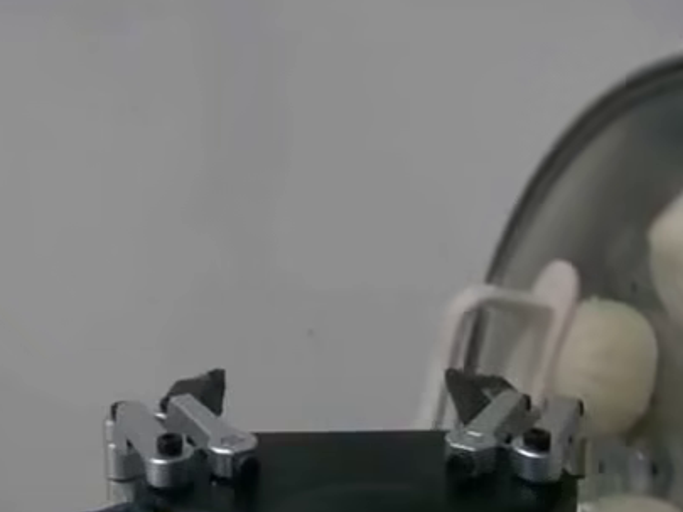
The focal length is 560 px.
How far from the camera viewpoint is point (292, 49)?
0.521 m

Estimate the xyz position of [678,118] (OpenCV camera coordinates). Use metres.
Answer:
(0.153, -0.063, 0.260)

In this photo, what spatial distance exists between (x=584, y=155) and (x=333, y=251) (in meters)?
0.288

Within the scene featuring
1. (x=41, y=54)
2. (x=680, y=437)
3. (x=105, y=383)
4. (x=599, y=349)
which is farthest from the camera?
(x=105, y=383)

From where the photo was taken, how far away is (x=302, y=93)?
52.8 centimetres

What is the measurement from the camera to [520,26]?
53.0 centimetres

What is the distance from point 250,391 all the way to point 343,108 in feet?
0.980

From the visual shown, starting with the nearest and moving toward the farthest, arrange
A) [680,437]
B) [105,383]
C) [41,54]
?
[680,437]
[41,54]
[105,383]

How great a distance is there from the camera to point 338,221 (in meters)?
0.547

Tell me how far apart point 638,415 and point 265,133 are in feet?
1.257

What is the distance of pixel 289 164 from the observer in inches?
21.14

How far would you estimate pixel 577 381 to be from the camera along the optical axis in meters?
0.308

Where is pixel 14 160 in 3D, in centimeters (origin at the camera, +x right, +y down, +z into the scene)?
(-32.3, -9.4, 52.3)

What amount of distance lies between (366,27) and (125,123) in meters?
0.249

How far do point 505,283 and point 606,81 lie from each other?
0.990 ft

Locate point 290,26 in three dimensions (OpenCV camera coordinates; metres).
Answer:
(-0.048, -0.217, 0.517)

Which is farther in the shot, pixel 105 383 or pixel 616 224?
pixel 105 383

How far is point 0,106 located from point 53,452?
359 millimetres

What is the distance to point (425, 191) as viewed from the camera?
0.547 meters

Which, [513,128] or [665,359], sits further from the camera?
[513,128]

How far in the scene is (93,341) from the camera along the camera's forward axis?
553 mm

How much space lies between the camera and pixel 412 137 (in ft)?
1.770

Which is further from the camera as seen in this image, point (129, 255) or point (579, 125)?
point (129, 255)
